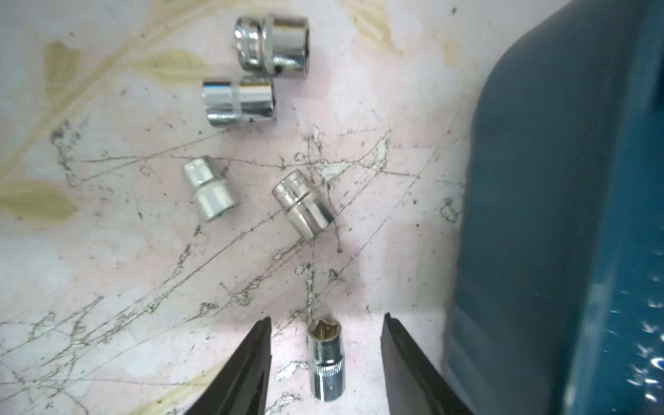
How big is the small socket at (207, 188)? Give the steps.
Physical size: about 2.3 cm
Endpoints: (191, 160), (222, 213)
Apparent size = sqrt((222 - 191)^2 + (213 - 160)^2) = 61 px
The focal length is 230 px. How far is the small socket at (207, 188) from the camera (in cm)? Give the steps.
Depth = focal length * physical size / apparent size = 230 * 2.3 / 61 = 8.7 cm
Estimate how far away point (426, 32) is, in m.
0.106
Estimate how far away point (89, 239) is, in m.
0.102
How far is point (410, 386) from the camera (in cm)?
6.8
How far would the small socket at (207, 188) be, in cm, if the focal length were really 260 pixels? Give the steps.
Depth = focal length * physical size / apparent size = 260 * 2.3 / 61 = 9.8 cm
